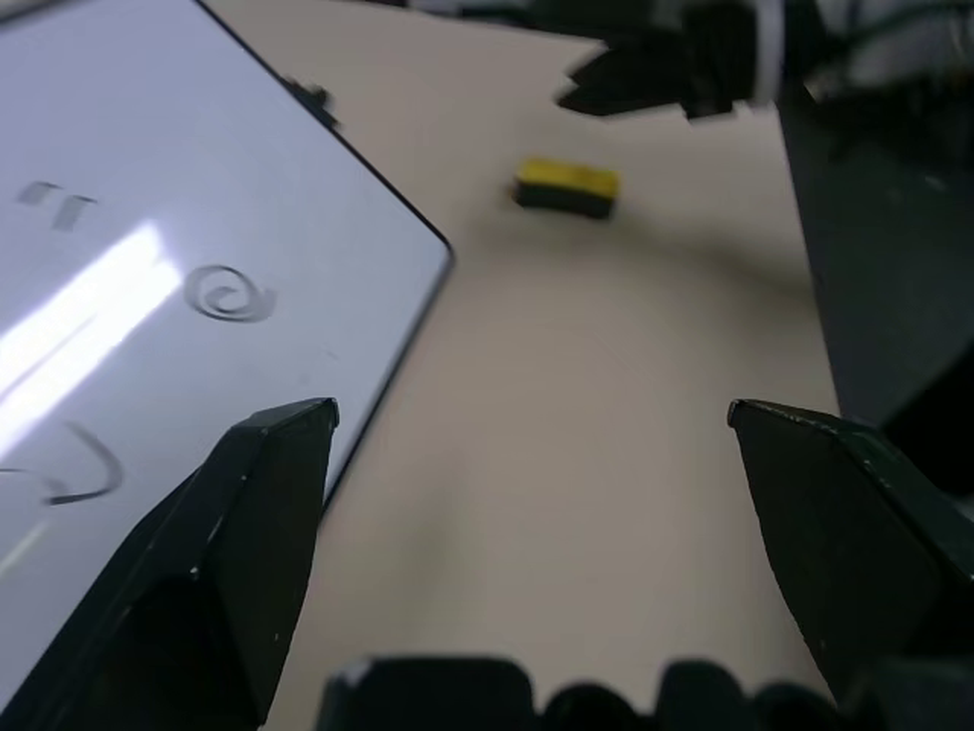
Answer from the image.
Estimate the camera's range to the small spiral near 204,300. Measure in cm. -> 21.9
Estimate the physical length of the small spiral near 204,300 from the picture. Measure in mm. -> 31
